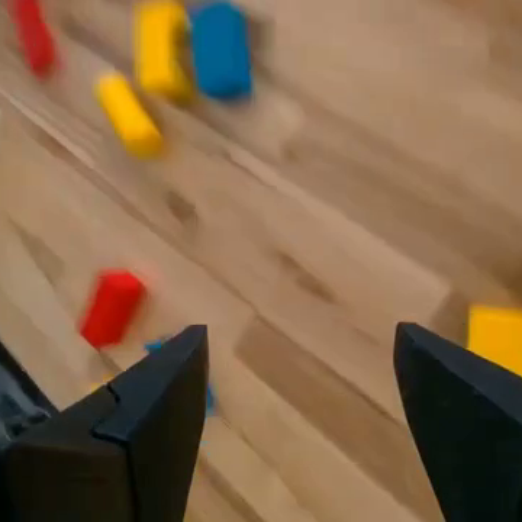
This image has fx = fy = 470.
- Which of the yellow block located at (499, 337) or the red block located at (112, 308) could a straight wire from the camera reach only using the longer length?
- The red block
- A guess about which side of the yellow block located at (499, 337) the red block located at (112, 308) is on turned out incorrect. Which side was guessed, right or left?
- Right
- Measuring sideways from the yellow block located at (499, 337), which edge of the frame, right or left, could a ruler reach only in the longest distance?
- Left
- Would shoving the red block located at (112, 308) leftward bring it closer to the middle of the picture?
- No
